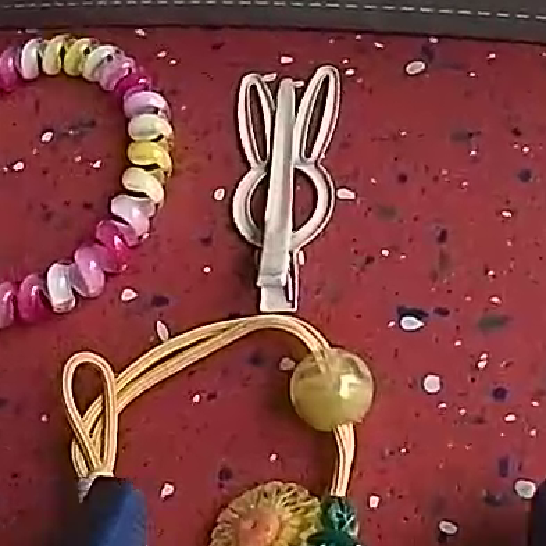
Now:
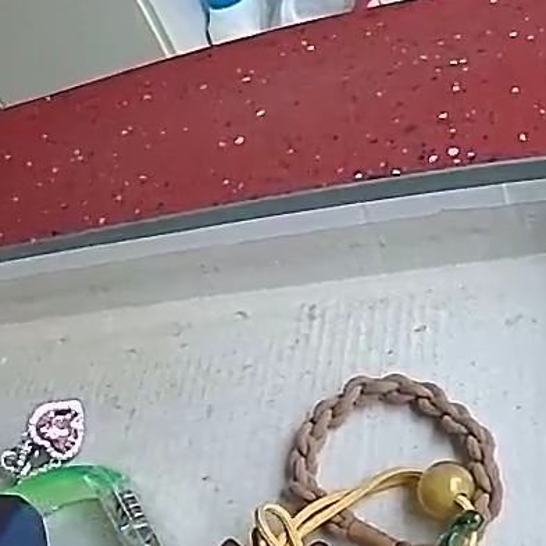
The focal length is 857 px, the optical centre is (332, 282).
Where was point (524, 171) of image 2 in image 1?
out of view
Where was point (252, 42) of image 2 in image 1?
out of view
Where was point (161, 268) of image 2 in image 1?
out of view
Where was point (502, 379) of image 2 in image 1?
out of view
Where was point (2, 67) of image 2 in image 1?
out of view
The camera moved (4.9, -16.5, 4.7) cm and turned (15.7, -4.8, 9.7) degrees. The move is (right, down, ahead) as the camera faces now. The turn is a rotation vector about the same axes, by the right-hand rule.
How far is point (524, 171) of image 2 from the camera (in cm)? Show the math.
Same point in image 1: out of view, so can't triangulate
Depth ≈ 22.6 cm
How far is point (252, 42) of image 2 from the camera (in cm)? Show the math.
Same point in image 1: out of view, so can't triangulate
Depth ≈ 38.5 cm
